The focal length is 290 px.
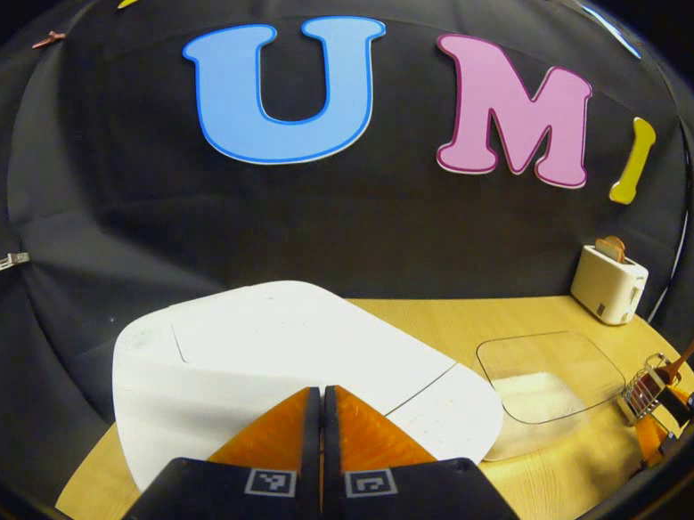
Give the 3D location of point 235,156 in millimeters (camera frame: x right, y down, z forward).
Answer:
(-182, -199, 420)

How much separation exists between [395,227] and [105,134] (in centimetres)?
63.8

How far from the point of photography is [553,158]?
416 millimetres

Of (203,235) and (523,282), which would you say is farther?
(523,282)

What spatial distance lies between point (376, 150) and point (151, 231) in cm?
48.9

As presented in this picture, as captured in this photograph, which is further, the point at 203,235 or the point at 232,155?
the point at 203,235

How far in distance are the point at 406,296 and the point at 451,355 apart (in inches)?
8.08

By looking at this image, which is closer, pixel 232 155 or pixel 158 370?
pixel 158 370

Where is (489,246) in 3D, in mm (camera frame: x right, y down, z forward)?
(305, -35, 555)

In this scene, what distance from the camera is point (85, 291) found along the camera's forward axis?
45.0 centimetres

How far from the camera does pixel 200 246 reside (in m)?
0.533

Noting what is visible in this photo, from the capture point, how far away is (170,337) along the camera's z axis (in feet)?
0.637

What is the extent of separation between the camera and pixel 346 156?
438 millimetres

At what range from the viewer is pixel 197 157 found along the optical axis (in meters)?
0.420

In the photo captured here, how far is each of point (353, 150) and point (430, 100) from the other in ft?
0.548

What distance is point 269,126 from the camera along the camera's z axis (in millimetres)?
397

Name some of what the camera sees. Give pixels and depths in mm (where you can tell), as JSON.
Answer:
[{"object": "rice container", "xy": [547, 375], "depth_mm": 367}, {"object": "chopstick holder", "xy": [645, 393]}, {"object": "white rice cooker", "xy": [289, 361], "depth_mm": 186}, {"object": "toaster", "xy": [609, 286]}]

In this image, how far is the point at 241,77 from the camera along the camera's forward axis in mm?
347
